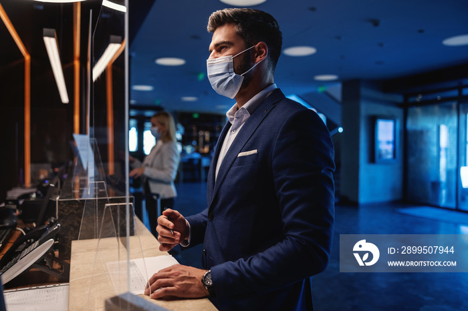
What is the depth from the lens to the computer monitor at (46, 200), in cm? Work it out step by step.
Edges: (58, 177), (37, 227)
Real span parallel to the image plane ≈ 31.1 cm
Apparent span = sqrt((58 - 37)^2 + (227 - 177)^2) = 54 px
Focal length ≈ 320 px
Distance from the camera = focal length * real span / apparent span = 320 * 31.1 / 54 = 184.3 cm
